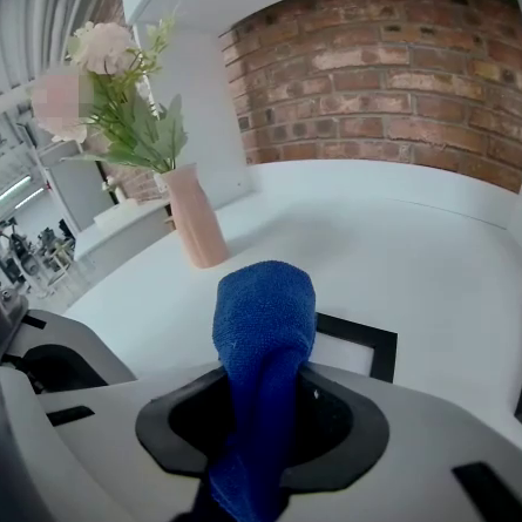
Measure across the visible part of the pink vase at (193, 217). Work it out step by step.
Real size ≈ 5.0 cm
Edges: (174, 225), (213, 210)
Size in the image = √((213 - 174)² + (225 - 210)²) = 42 px
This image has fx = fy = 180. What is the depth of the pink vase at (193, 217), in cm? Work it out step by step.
Distance from the camera = focal length × real size / size in the image = 180 × 5.0 / 42 = 21.4 cm
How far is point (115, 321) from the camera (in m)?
0.182
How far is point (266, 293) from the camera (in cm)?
9.9
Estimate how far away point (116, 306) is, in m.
0.205
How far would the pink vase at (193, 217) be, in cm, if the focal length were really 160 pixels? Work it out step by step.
Distance from the camera = focal length × real size / size in the image = 160 × 5.0 / 42 = 19.0 cm
